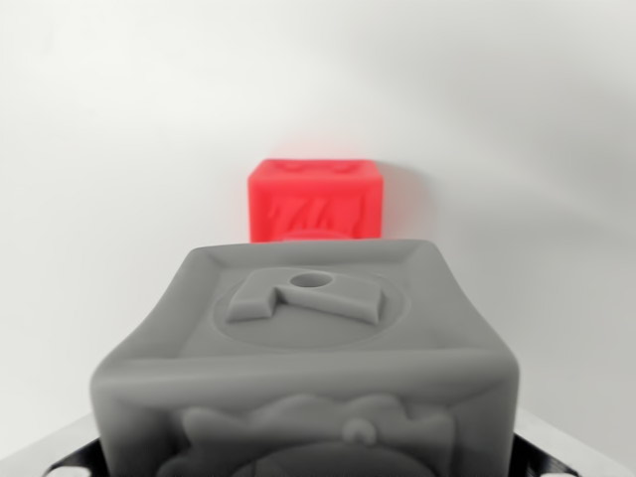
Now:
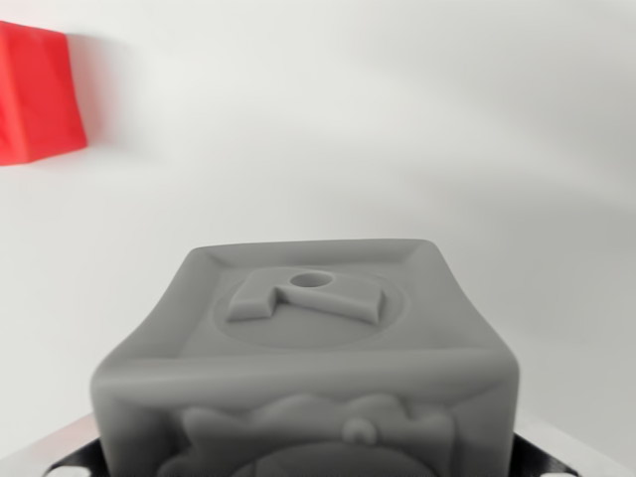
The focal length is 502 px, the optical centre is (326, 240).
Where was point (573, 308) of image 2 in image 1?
out of view
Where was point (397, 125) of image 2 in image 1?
out of view
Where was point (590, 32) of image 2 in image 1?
out of view
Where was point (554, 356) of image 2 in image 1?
out of view
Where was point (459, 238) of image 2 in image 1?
out of view
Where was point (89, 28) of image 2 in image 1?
[395, 159]
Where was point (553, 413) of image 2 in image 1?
out of view
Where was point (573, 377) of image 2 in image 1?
out of view
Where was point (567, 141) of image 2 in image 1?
out of view
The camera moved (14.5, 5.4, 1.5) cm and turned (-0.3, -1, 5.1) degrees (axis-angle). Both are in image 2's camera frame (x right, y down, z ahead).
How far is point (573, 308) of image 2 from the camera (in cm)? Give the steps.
Match in image 1: out of view, so can't triangulate
Depth ≈ 27.5 cm
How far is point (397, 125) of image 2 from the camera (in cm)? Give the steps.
Match in image 1: out of view, so can't triangulate
Depth ≈ 24.8 cm
